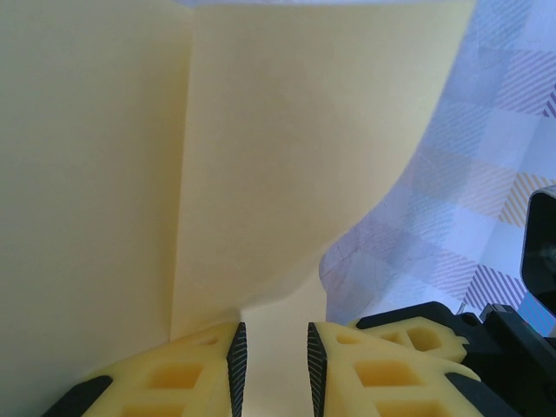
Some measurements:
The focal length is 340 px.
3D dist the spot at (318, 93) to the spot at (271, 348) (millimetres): 82
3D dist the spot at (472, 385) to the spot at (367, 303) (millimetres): 124
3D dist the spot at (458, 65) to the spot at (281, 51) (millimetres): 119
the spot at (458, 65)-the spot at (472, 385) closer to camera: spot at (472, 385)
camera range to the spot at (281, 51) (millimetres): 70
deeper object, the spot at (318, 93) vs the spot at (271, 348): spot at (271, 348)
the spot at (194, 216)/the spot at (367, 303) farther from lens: spot at (367, 303)
